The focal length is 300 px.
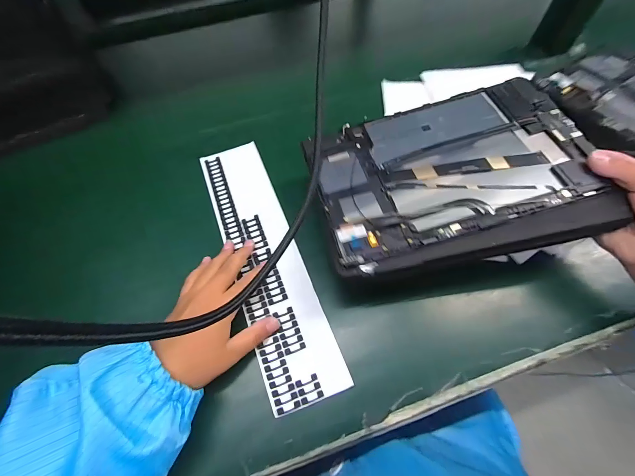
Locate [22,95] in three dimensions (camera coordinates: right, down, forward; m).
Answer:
(-0.386, -0.187, 0.398)

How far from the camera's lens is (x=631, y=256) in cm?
24.7

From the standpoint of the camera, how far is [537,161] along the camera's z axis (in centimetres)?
26.9

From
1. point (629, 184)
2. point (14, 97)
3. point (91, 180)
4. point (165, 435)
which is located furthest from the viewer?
point (91, 180)

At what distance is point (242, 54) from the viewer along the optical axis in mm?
789

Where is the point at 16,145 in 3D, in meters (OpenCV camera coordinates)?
(-0.413, -0.127, 0.418)

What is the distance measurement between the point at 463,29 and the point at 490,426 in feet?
2.48

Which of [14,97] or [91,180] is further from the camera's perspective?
[91,180]

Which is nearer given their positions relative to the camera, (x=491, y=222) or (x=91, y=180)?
(x=491, y=222)

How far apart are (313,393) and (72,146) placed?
0.49 metres

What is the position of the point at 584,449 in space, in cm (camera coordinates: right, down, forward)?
(52.6, 41.8, 59.9)

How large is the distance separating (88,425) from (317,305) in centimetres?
18.1

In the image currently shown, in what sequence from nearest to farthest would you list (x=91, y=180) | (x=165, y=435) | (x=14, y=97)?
(x=165, y=435) → (x=14, y=97) → (x=91, y=180)

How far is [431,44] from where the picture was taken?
73.3cm

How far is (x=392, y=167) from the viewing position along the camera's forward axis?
279 millimetres

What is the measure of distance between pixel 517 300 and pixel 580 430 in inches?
22.40

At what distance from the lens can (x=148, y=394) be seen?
212mm

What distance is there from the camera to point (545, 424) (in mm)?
656

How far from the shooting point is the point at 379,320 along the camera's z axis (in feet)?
0.91

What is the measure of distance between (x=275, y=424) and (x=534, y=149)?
326mm

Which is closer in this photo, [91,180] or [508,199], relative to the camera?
[508,199]

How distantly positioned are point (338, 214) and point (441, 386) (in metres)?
0.17

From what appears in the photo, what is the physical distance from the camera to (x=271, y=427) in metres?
0.25
